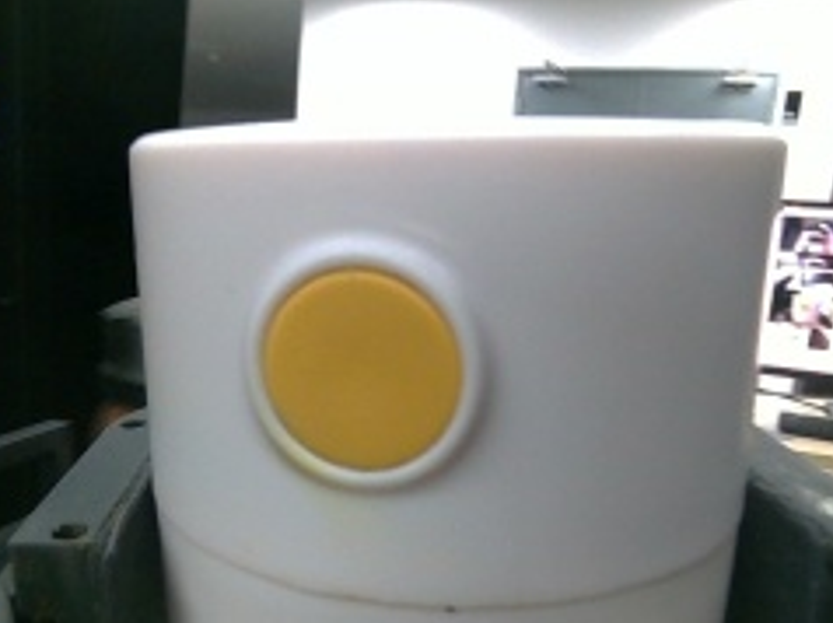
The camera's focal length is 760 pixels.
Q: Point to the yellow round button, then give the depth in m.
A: <362, 369>, 0.059m
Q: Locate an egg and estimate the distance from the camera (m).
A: no egg in view
